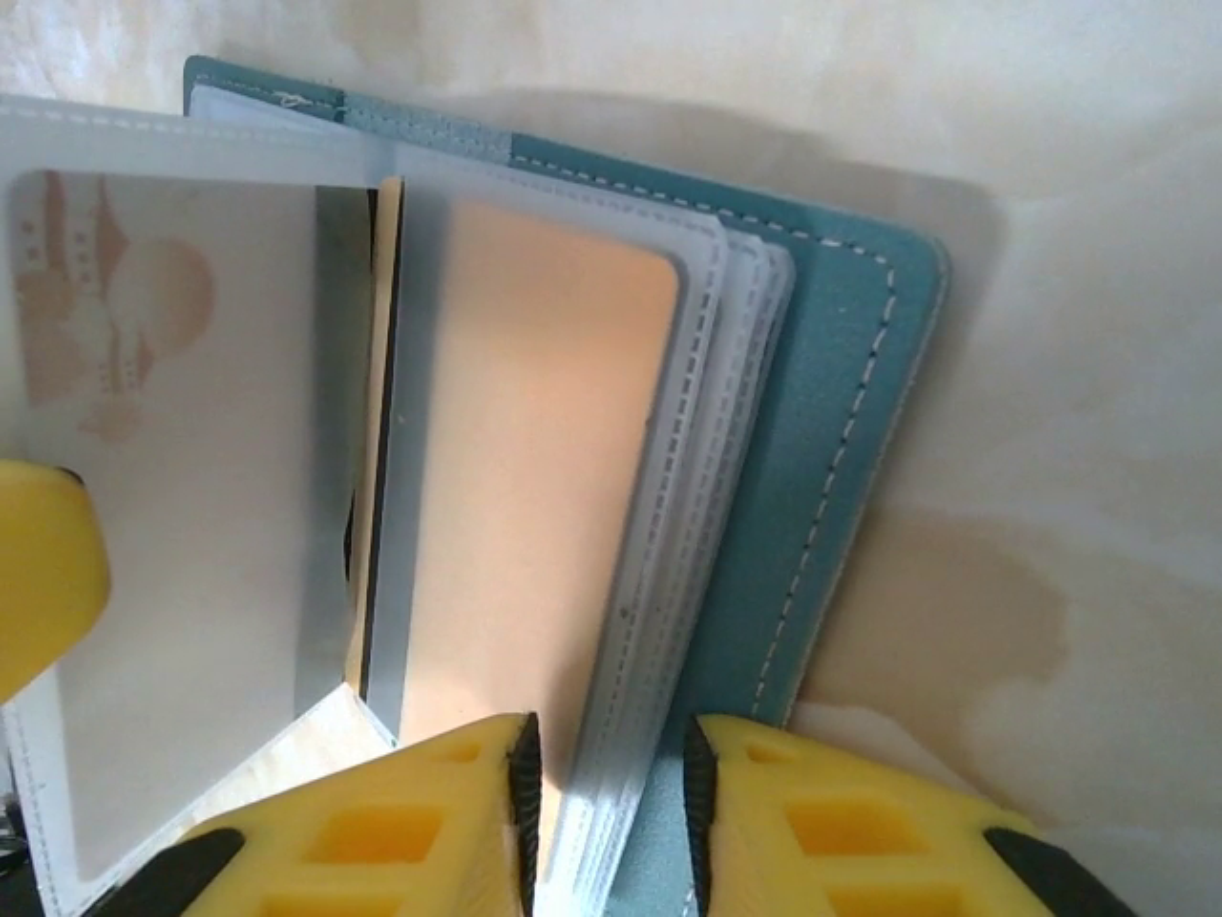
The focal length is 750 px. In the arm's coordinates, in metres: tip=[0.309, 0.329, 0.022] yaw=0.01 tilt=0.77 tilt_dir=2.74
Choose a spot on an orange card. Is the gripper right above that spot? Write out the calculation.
Orange card: at (545, 480)
Spot straight below the gripper: (624, 745)
Offset right in the picture: about -0.011 m
Offset up in the picture: about 0.033 m
Picture right, in the arm's axes = (cos(yaw), sin(yaw)) = (cos(0.01), sin(0.01)) = (1.000, 0.010)
Picture up, in the arm's axes = (-sin(yaw), cos(yaw)) = (-0.010, 1.000)
Move = offset right * picture right + offset up * picture up = -0.011 * (1.000, 0.010) + 0.033 * (-0.010, 1.000) = (-0.011, 0.033) m
Target = tip + move = (0.309, 0.329) + (-0.011, 0.033) = (0.298, 0.362) m
Distance to move = sqrt((-0.011)^2 + 0.033^2) = 0.035 m
Lined up (within 0.02 m)? 0.035 >= 0.02, so no
